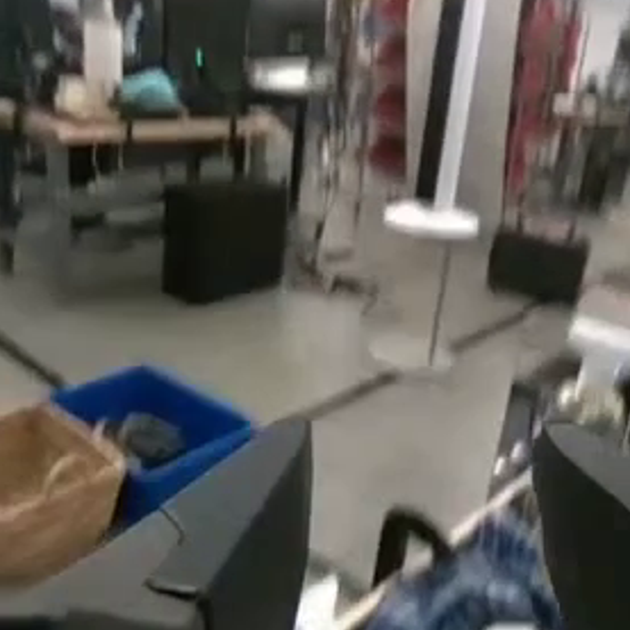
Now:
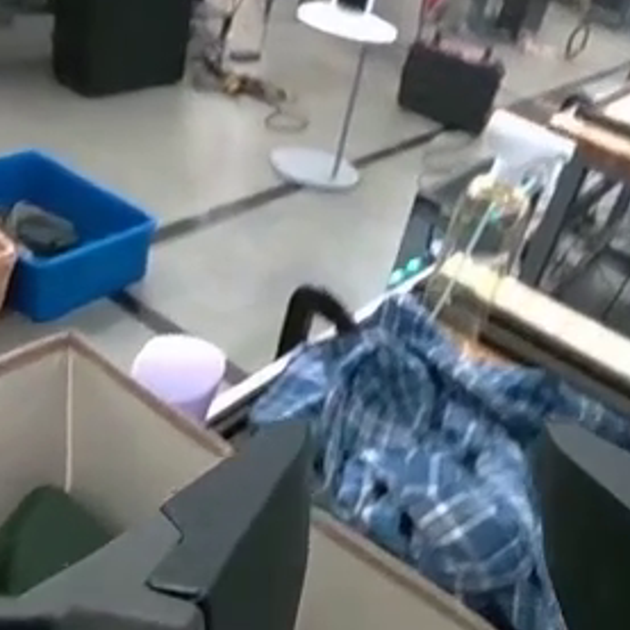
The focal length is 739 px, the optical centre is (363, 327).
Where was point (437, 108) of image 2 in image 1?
[528, 284]
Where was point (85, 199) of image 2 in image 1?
[189, 407]
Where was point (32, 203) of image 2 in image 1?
[143, 412]
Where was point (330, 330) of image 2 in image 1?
[426, 554]
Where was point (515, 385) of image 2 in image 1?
out of view
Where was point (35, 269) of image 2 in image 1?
[142, 480]
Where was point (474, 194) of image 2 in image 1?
[563, 402]
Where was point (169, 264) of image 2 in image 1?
hidden
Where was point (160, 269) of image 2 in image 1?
hidden
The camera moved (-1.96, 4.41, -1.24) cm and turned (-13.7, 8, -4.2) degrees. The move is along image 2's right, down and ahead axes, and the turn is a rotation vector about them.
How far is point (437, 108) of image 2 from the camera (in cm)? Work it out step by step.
Match in image 1: (528, 284)
Lens distortion: small
With the camera's turn undone = (528, 284) rotated by (13.7, -8, 4.2) degrees = (436, 112)
Parallax in y = 112 − 108 = 4 px, too small to triangulate
Depth ≈ 433.2 cm
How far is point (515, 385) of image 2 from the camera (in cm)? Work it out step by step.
Match in image 1: out of view, so can't triangulate
Depth ≈ 63.9 cm
